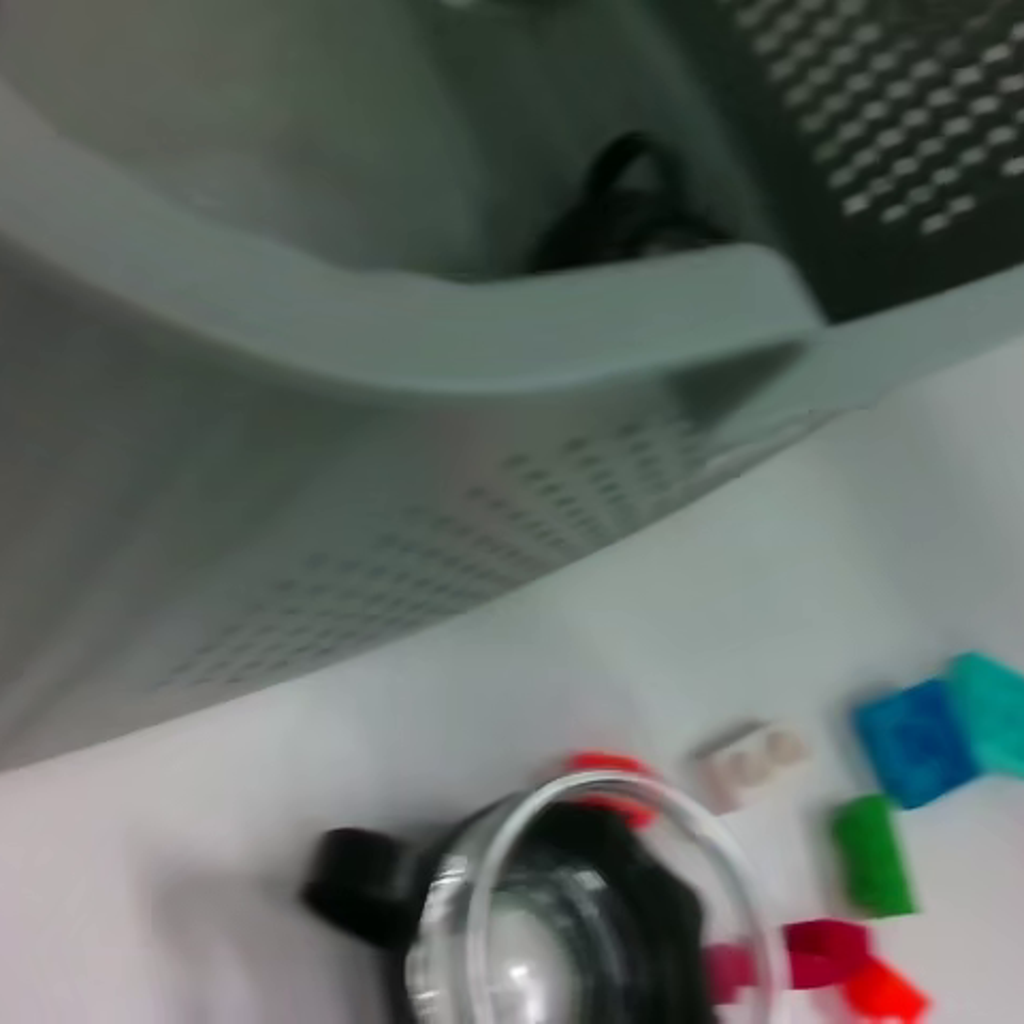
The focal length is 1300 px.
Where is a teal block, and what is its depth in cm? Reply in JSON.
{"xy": [1001, 705], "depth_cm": 40.0}
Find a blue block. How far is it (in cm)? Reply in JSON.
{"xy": [912, 734], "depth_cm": 37.5}
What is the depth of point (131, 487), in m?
0.12
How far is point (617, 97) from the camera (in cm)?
42.4
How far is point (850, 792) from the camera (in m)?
0.37
